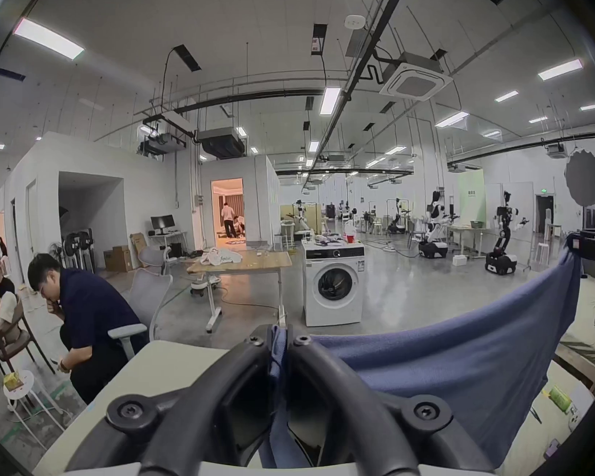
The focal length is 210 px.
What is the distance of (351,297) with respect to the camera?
6.587 feet

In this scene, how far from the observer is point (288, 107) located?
22.292 feet

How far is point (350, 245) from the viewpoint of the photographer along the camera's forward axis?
1999 mm

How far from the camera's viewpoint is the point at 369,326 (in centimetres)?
201.7

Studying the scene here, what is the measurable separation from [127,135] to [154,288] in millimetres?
7420

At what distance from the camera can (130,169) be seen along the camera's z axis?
400.9cm

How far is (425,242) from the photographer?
4414 millimetres

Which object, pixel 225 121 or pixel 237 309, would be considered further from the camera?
pixel 225 121

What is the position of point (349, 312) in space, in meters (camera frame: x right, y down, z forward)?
(0.543, 0.769, 2.013)

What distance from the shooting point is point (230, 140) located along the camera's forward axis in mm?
5150

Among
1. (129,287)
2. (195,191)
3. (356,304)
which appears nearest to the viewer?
(356,304)

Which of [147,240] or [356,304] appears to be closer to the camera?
[356,304]

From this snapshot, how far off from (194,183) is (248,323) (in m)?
5.564

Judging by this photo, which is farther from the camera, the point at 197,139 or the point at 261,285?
the point at 197,139

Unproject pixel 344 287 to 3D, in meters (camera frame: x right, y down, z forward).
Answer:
(0.518, 0.536, 2.186)

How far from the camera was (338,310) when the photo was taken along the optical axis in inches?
78.95

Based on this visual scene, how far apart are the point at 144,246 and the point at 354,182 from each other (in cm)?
758.4

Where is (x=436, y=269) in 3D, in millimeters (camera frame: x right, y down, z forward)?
(2793, 629, 3518)

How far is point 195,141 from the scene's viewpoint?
17.564ft

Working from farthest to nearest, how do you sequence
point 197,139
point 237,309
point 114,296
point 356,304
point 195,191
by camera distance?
point 195,191 → point 197,139 → point 237,309 → point 356,304 → point 114,296

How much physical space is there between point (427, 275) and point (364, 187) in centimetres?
528.5

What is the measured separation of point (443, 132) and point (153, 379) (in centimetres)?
903.3

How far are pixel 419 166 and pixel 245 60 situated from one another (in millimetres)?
6297
